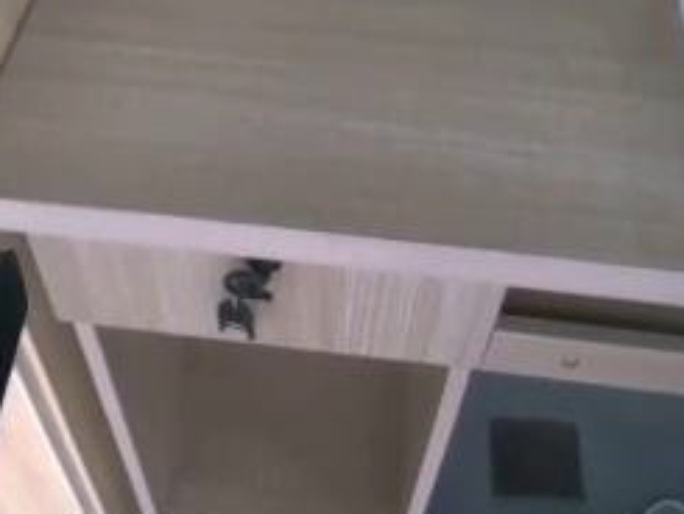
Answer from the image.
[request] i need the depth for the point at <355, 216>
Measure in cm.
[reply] 50.9 centimetres
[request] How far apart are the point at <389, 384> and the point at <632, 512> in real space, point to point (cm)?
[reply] 35.3 centimetres
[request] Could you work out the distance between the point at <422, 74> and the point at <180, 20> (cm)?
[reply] 15.9 centimetres
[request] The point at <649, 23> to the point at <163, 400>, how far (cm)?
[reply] 57.2 centimetres
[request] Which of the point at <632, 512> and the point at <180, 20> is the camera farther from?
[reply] the point at <632, 512>
